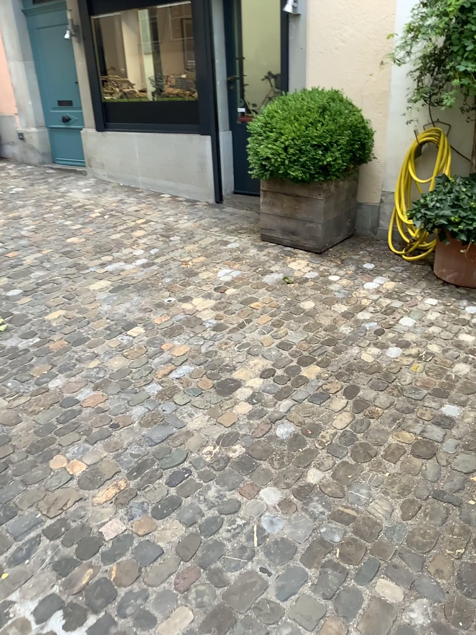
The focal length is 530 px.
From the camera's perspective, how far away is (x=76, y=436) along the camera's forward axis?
223 cm

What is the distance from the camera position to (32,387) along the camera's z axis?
2.57m

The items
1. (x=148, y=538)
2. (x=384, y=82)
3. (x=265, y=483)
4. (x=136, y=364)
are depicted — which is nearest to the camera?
(x=148, y=538)

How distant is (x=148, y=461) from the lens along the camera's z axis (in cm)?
210

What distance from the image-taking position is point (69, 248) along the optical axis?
4312mm

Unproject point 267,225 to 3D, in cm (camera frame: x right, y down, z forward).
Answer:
(26, -70, 438)

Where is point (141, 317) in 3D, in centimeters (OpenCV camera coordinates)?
(-58, 4, 320)

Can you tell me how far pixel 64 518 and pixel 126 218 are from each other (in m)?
3.55

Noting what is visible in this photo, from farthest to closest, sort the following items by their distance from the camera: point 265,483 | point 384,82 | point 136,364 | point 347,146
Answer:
point 384,82
point 347,146
point 136,364
point 265,483

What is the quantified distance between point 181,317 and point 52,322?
0.77 meters

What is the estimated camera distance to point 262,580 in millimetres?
1613

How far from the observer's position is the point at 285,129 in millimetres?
3744

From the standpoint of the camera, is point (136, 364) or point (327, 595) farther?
point (136, 364)

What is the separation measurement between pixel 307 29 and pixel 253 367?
10.1 ft

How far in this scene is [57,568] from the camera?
167 cm

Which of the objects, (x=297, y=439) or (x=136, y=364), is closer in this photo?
(x=297, y=439)

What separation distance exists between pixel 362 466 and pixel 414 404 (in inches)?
19.8

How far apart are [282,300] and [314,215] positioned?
3.03 ft

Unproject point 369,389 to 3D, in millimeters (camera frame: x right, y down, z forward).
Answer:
(632, 376, 2516)

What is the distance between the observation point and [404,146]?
4.09 metres

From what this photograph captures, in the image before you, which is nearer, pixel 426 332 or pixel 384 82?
pixel 426 332

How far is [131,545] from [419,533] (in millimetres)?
955

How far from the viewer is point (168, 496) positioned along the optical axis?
193cm
